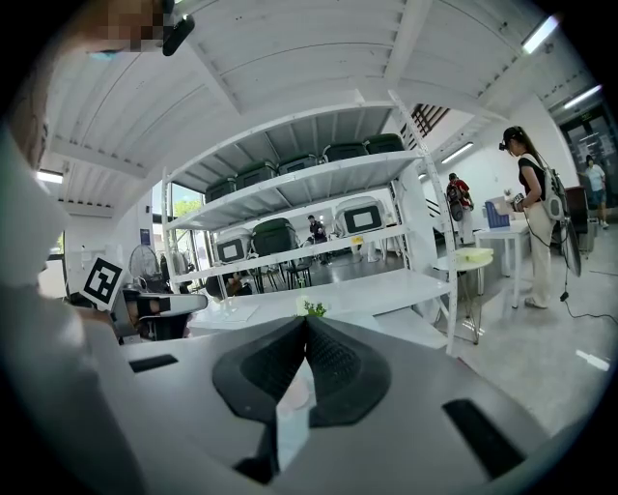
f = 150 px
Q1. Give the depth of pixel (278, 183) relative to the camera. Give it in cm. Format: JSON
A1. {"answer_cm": 78.0}

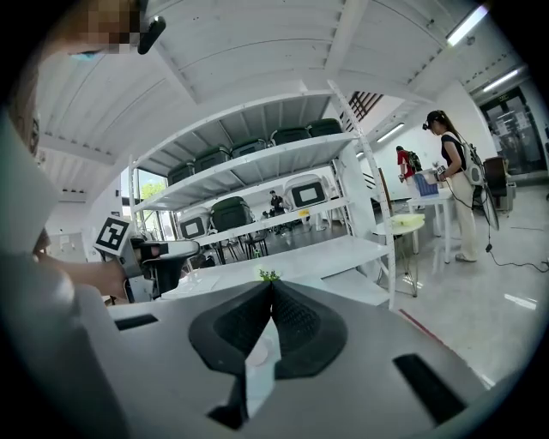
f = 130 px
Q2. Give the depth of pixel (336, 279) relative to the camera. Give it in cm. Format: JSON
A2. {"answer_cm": 125.9}

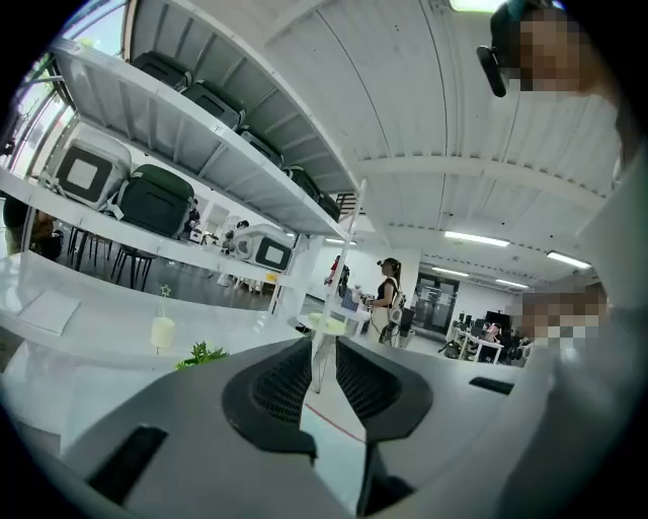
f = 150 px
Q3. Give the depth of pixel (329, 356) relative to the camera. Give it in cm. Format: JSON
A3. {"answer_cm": 216.8}

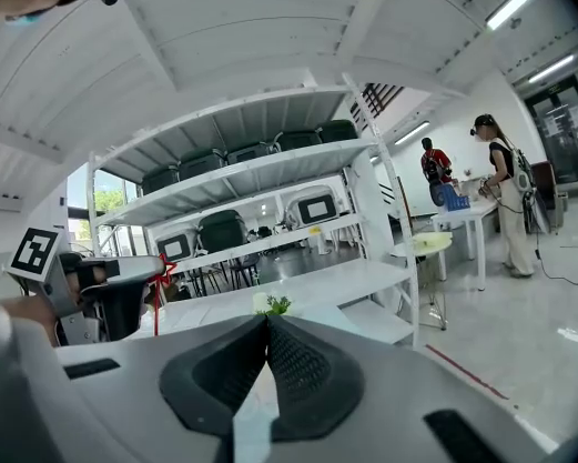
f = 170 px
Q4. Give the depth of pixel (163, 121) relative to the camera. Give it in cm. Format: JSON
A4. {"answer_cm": 137.9}

